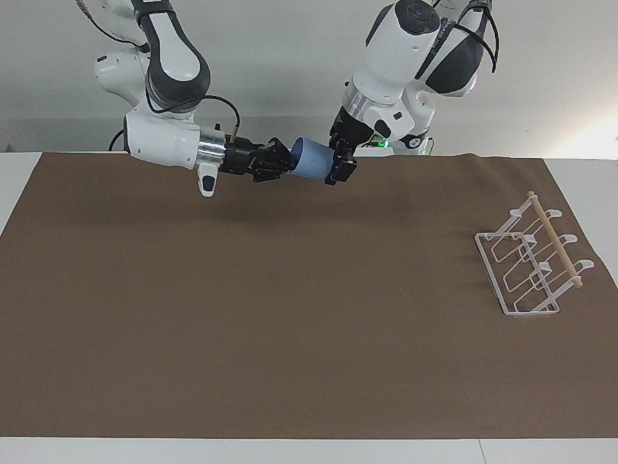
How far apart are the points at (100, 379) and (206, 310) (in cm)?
26.2
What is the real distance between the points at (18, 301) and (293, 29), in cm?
132.4
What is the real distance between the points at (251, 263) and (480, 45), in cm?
66.7
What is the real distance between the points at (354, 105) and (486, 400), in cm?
66.2
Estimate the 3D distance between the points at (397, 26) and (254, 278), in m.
0.638
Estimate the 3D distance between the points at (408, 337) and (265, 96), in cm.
128.1
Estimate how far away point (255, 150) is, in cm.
76.6
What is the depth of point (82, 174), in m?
1.179
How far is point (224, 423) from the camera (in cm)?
79.2
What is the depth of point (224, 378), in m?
0.846
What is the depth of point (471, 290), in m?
0.974
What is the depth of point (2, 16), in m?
1.468
